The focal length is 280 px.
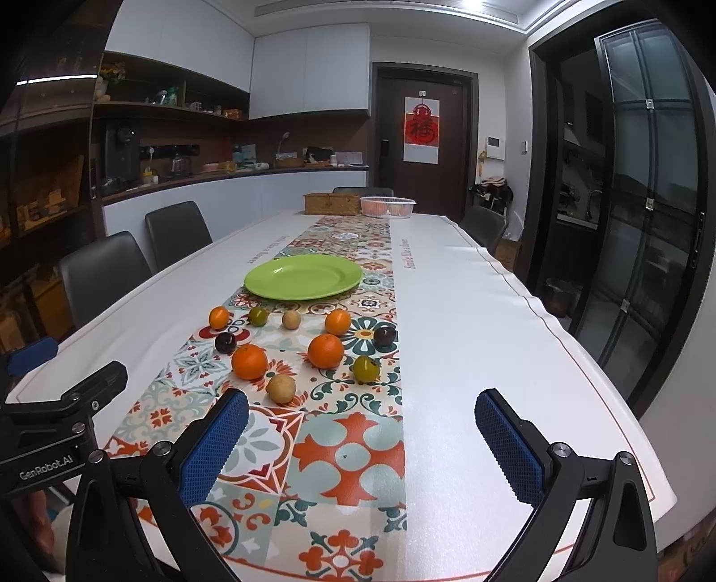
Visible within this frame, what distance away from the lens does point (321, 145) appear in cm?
216.1

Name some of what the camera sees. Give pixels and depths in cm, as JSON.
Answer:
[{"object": "green plate", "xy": [303, 276], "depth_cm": 53.2}, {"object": "white plastic basket", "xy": [387, 206], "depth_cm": 119.5}, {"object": "woven box", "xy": [332, 204], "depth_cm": 122.5}]

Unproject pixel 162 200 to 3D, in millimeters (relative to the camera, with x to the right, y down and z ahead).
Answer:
(-982, -528, 1018)

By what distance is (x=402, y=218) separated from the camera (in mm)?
1204

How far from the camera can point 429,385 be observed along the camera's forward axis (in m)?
0.283

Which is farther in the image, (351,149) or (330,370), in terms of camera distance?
(351,149)

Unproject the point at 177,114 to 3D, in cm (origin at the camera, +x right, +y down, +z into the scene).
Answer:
(-123.0, -129.2, 117.8)

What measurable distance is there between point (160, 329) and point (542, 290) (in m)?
2.451

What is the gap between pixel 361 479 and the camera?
0.185 metres

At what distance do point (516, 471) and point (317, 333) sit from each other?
321mm

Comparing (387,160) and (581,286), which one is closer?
(581,286)

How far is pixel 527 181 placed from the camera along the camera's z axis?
66.42 inches

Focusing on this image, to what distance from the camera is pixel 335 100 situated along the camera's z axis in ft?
5.698

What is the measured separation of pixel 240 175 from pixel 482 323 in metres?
2.009

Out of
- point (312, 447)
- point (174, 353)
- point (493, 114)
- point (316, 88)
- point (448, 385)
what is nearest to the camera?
point (312, 447)

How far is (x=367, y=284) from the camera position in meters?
0.513

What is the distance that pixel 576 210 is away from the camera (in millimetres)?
2070

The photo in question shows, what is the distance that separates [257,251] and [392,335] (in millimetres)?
532
